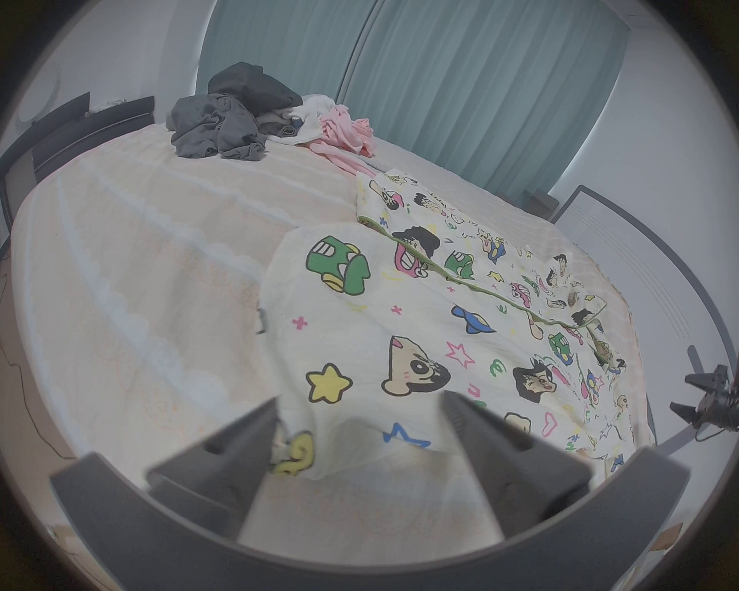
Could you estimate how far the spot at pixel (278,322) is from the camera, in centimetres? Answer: Roughly 10.5 cm.
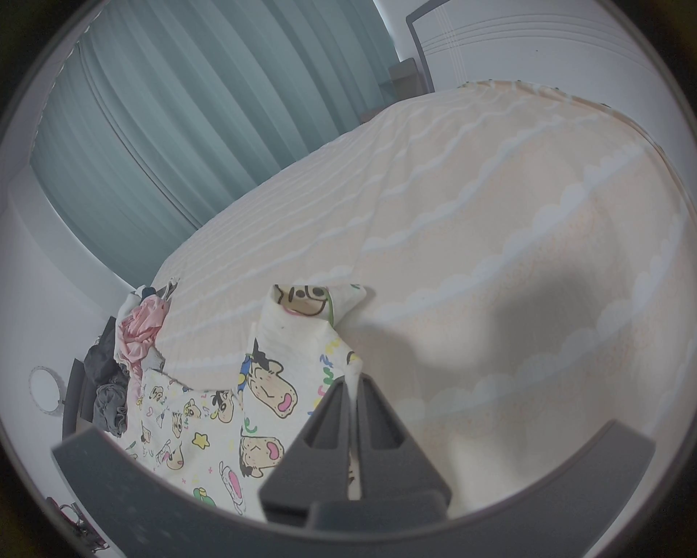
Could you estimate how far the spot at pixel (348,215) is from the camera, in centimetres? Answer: Roughly 27.1 cm.
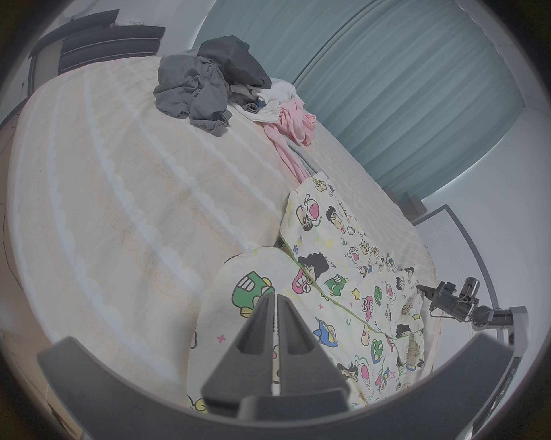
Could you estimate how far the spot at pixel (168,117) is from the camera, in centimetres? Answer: Roughly 20.3 cm.
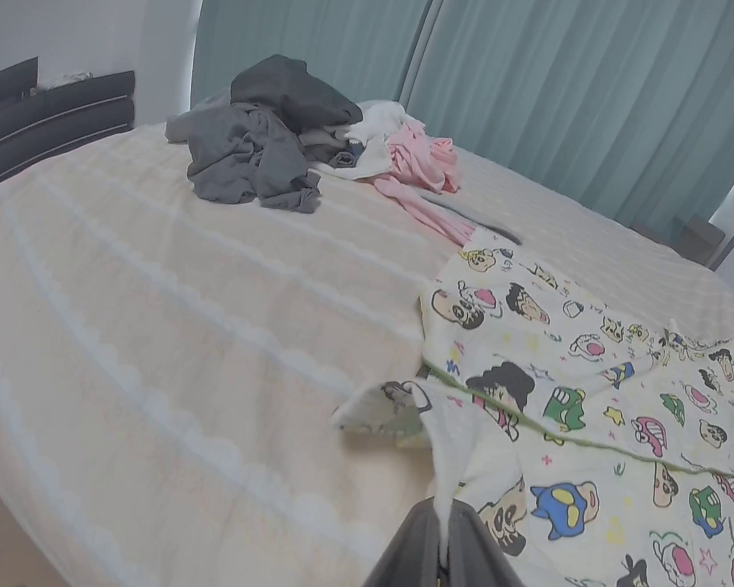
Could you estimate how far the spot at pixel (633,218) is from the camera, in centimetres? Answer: Roughly 122.9 cm.
